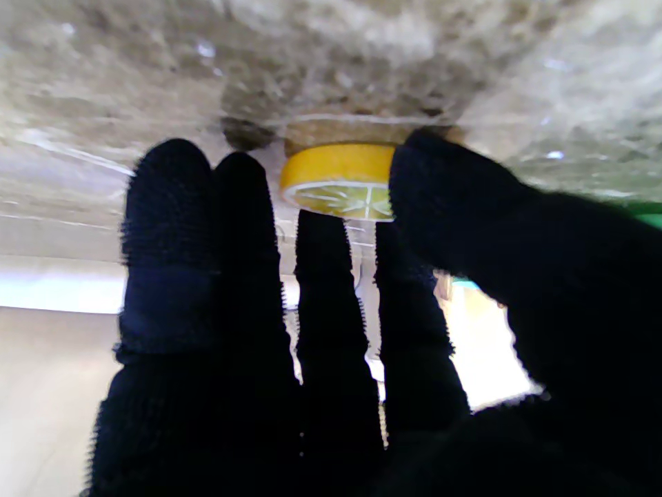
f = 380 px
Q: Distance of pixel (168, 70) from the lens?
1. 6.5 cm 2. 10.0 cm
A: 1. 6.5 cm
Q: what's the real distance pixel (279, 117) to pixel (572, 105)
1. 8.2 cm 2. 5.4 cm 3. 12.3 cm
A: 2. 5.4 cm
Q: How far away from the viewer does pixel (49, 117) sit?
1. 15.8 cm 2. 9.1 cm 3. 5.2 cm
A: 2. 9.1 cm
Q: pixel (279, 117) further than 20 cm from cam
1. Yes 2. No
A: 2. No
